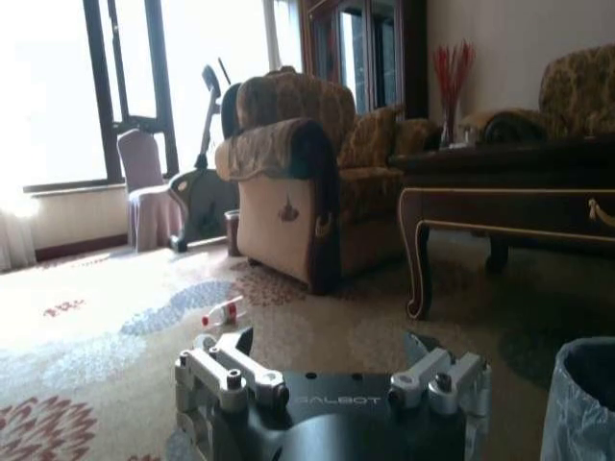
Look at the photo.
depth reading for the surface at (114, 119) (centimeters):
330
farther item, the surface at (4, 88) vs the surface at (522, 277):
surface at (4, 88)
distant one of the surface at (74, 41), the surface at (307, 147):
surface at (74, 41)
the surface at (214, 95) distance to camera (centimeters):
306
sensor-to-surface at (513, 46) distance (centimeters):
267
